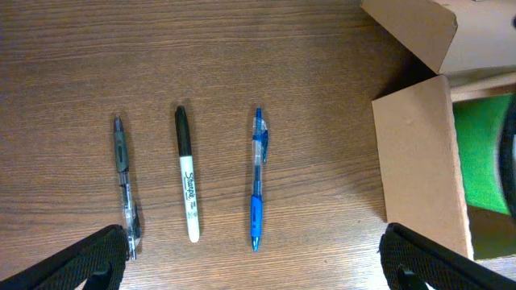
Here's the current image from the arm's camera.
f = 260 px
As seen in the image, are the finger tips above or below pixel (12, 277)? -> The finger tips appear above pixel (12, 277) in the image.
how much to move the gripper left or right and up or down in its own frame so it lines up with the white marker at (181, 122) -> Shift 7.6cm left and 2.1cm down.
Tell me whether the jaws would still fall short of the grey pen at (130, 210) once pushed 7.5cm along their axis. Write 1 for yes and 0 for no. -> 1
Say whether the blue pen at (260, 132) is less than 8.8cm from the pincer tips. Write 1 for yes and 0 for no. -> 0
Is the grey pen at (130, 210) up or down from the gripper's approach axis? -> To aim directly at the grey pen at (130, 210), the end effector must shift, in its own frame, down.
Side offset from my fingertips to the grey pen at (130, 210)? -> Best guess: 12.7cm left.
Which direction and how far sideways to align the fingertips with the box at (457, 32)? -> Roughly 13.6cm right for the box at (457, 32).
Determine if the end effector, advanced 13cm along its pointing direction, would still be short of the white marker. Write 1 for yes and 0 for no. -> 1
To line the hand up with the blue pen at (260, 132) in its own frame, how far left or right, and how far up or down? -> It's 0.3cm right and 3.2cm down in the gripper's frame.
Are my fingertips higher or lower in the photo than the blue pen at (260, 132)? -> The fingertips are lower in the photo.
